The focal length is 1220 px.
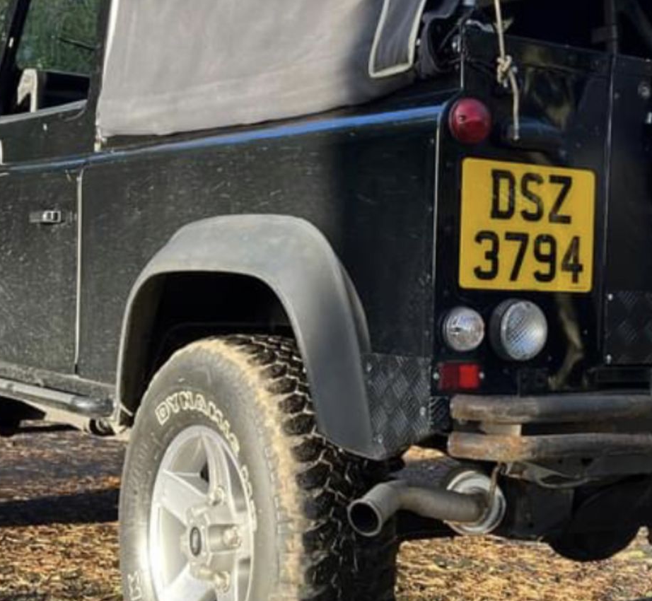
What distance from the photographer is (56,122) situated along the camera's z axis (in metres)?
4.35

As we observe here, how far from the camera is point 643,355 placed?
110 inches

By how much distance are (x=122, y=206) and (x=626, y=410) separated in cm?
183

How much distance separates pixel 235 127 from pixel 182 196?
272mm

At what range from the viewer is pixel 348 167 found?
9.19 ft

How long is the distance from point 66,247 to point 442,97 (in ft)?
6.29

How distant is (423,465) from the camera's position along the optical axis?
385cm

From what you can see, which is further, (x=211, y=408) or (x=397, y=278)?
(x=211, y=408)

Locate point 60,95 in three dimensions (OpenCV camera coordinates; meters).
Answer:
(-1.02, -0.80, 4.77)

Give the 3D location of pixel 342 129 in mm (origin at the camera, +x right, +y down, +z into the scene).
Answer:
(38, -400, 2833)

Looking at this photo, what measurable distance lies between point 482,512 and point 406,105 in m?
0.90

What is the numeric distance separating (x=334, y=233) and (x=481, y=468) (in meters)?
0.63

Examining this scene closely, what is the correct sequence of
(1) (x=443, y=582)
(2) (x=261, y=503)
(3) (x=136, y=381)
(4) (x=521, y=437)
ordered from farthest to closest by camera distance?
(1) (x=443, y=582), (3) (x=136, y=381), (2) (x=261, y=503), (4) (x=521, y=437)

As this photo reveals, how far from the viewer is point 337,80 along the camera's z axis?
2.90 meters

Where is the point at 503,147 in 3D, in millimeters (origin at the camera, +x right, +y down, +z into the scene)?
(379, -328, 2574)

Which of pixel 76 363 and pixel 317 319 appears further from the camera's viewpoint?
pixel 76 363

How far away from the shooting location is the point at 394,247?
2.64 m

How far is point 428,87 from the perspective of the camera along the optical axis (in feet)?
8.76

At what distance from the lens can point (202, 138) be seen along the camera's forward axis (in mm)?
3446

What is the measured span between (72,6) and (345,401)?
2600 millimetres

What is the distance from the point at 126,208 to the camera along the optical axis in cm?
374

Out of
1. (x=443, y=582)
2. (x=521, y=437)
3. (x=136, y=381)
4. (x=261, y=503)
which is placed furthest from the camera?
(x=443, y=582)

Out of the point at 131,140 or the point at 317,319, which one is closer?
the point at 317,319
